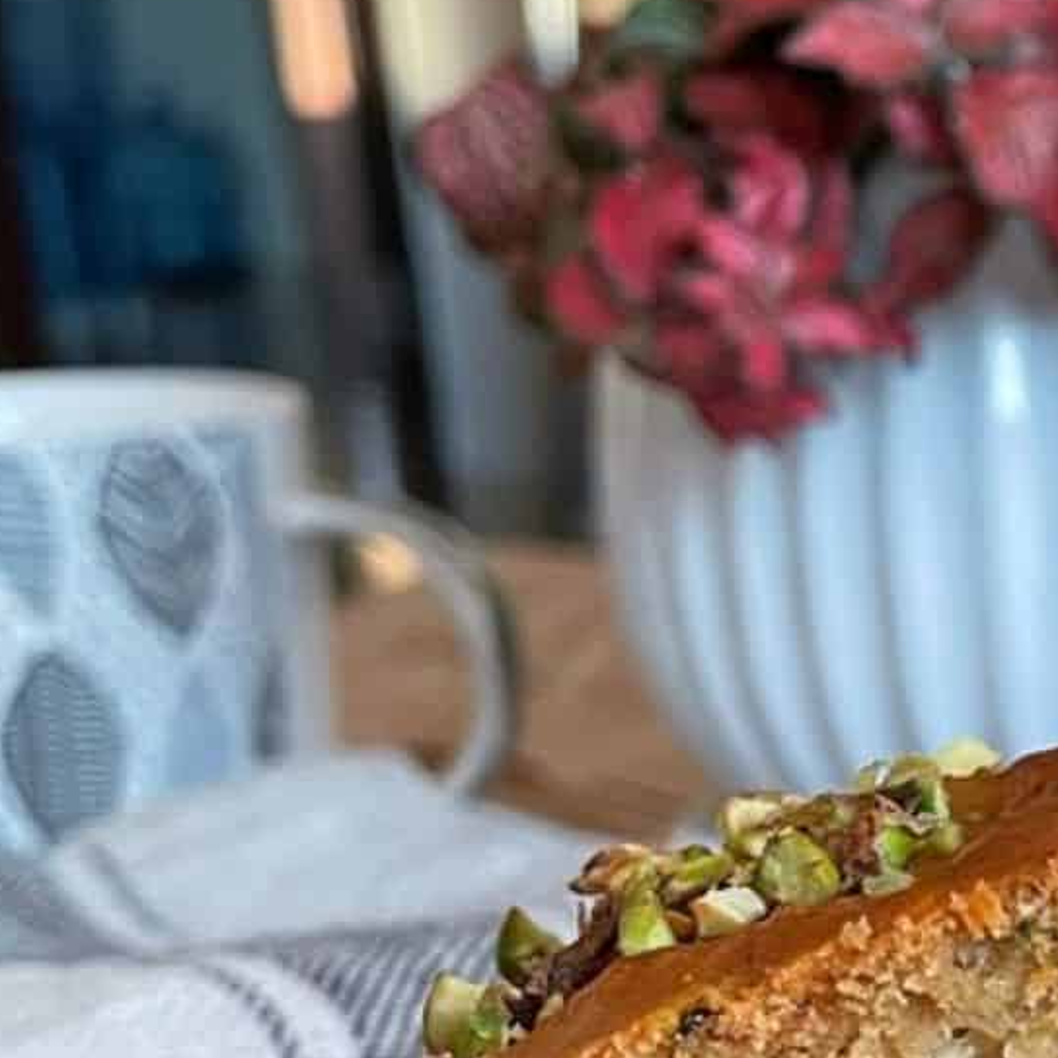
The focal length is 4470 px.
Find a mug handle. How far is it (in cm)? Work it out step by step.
Pixel: (454, 599)
Edge pixels: (349, 493), (511, 749)
Size in pixels = √((511 - 349)² + (749 - 493)²) = 303 px
True size ≈ 4.8 cm
Depth = focal length · true size / size in pixels = 4470 · 4.8 / 303 = 70.8 cm
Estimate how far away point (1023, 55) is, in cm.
57.2
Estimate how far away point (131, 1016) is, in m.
0.541
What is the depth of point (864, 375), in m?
0.605
